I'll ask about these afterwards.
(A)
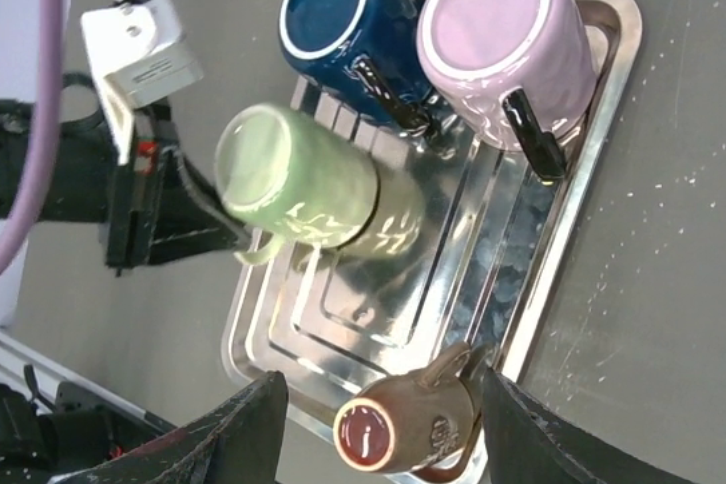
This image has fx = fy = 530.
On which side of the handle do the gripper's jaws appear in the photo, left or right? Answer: left
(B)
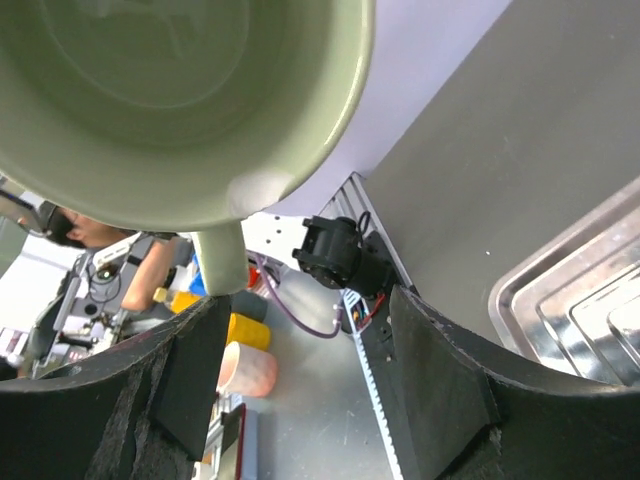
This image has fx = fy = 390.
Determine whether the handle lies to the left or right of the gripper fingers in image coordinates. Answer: left
